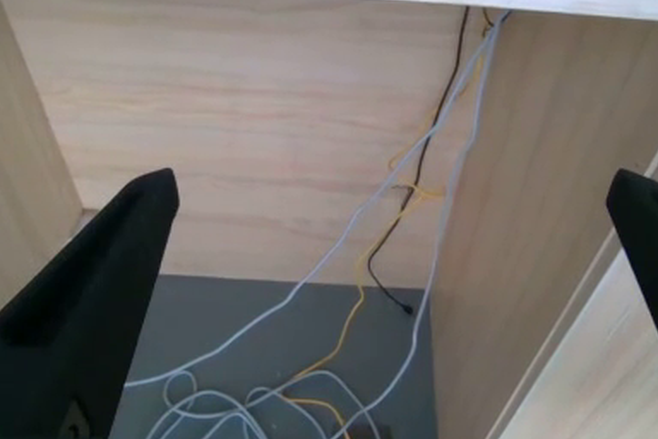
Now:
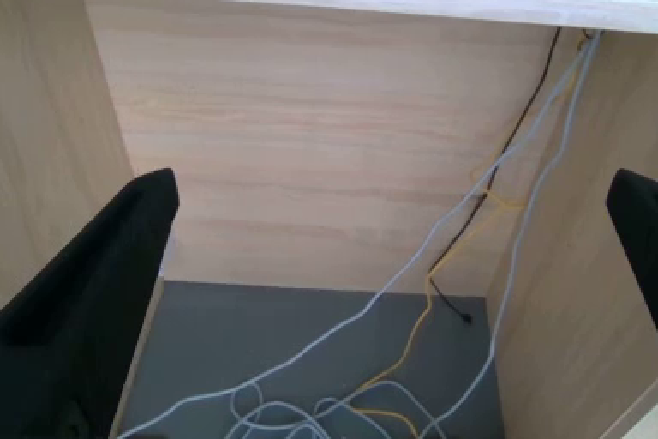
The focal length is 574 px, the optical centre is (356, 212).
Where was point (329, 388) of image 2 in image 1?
[263, 377]
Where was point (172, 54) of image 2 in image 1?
[88, 42]
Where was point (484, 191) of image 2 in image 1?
[410, 181]
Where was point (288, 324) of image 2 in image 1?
[228, 315]
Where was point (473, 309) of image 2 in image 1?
[412, 300]
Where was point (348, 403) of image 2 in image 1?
[281, 393]
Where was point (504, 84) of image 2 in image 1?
[419, 72]
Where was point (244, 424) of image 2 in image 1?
[175, 412]
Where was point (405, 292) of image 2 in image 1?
[347, 283]
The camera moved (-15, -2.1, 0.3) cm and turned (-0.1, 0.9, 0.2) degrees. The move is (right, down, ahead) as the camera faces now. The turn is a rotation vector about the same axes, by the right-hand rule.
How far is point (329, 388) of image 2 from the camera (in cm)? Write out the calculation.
Same point in image 1: (263, 377)
Lens distortion: small
Corrected for the turn = (263, 377) rotated by (0.1, -0.9, -0.2) degrees = (254, 377)
Parallax in x = 254 - 329 = -75 px
Pixels from centre = 254 - 356 = -102 px
Depth = (focal length * move right - pixels from centre * move ahead) / parallax = (574 * (-15) - (-102) * 0.3) / (-75) = (-8610 - (-30.6)) / (-75) = -8579.4 / (-75) = 114.4 cm
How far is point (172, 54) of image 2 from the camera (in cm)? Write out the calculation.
Same point in image 1: (88, 42)
Lens distortion: small
Corrected for the turn = (88, 42) rotated by (0.1, -0.9, -0.2) degrees = (76, 41)
Parallax in x = 76 - 172 = -96 px
Pixels from centre = 76 - 356 = -280 px
Depth = (focal length * move right - pixels from centre * move ahead) / parallax = (574 * (-15) - (-280) * 0.3) / (-96) = (-8610 - (-84)) / (-96) = -8526 / (-96) = 88.8 cm
